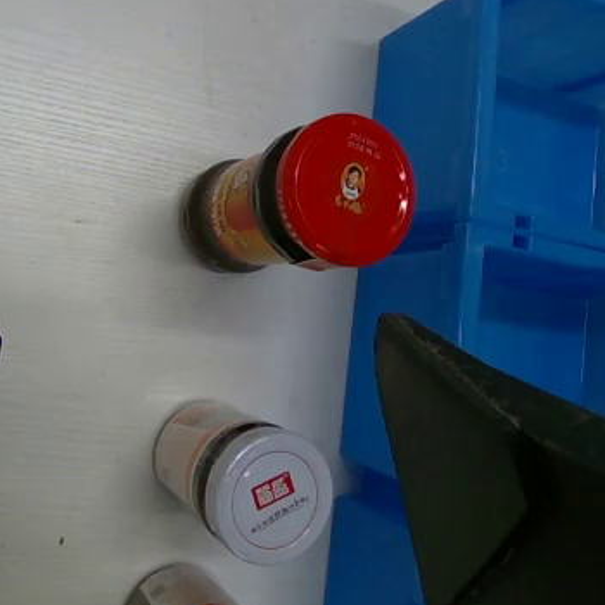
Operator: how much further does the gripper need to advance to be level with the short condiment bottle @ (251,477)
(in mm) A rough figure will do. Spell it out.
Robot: Thirty-three millimetres.
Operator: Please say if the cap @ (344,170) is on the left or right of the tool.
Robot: Right.
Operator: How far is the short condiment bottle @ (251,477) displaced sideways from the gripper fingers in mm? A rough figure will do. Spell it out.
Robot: Right: twenty-five millimetres.
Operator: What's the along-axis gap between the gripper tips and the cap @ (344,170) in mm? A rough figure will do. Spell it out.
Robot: One hundred twenty-six millimetres.
